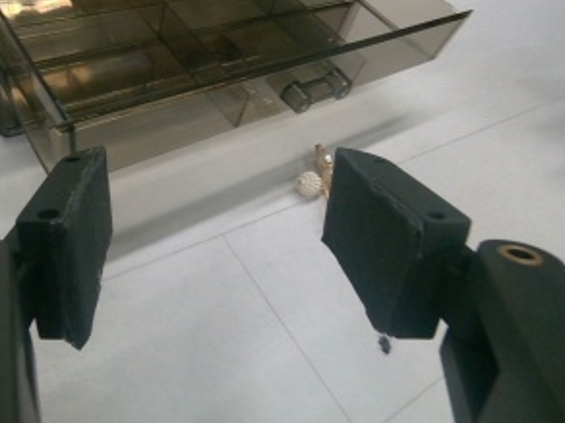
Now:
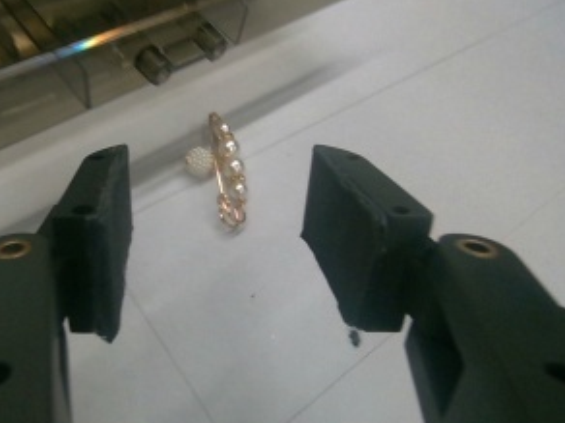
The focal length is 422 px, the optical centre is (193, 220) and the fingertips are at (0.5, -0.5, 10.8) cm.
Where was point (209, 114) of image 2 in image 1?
[316, 145]
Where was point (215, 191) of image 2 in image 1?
[320, 209]
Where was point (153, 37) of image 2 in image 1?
[296, 75]
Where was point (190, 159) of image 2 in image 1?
[304, 180]
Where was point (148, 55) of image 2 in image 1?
[294, 88]
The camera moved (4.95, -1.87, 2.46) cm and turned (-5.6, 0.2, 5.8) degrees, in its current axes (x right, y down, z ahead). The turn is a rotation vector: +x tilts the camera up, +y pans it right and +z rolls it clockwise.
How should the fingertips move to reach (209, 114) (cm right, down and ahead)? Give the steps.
In image 1: (316, 145)
Lens distortion: small
With the camera's turn undone = (316, 145) rotated by (5.6, -0.2, -5.8) degrees = (307, 89)
Disparity in x = 307 - 209 = 98 px
Pixels from centre = 307 - 193 = 114 px
Depth = (focal length * move right - pixels from centre * move ahead) / disparity = (422 * 4.95 - 114 * 2.46) / 98 = (2088.9 - 280.44) / 98 = 1808.46 / 98 = 18.5 cm
Right of the camera = (x - centre x) * depth / focal length = (209 - 193) * 18.5 / 422 = 0.7 cm
Down from the camera = (y - centre y) * depth / focal length = (114 - 220) * 18.5 / 422 = -4.6 cm
From the fingertips = (right, down, depth) - fingertips = (0.7, -4.6, 18.5) - (0.5, -0.5, 10.8) = (0.2, -4.1, 7.7) cm
If I closed now, would that point be between the fingertips? no
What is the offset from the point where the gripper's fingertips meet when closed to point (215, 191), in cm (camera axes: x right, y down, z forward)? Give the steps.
In image 1: (320, 209)
Lens distortion: small
With the camera's turn undone = (320, 209) rotated by (5.6, -0.2, -5.8) degrees = (316, 155)
Disparity in x = 316 - 215 = 101 px
Pixels from centre = 316 - 193 = 123 px
Depth = (focal length * move right - pixels from centre * move ahead) / disparity = (422 * 4.95 - 123 * 2.46) / 101 = (2088.9 - 302.58) / 101 = 1786.32 / 101 = 17.7 cm
Right of the camera = (x - centre x) * depth / focal length = (215 - 193) * 17.7 / 422 = 0.9 cm
Down from the camera = (y - centre y) * depth / focal length = (191 - 220) * 17.7 / 422 = -1.2 cm
From the fingertips = (right, down, depth) - fingertips = (0.9, -1.2, 17.7) - (0.5, -0.5, 10.8) = (0.4, -0.7, 6.9) cm
If I closed now, would that point be between the fingertips? no
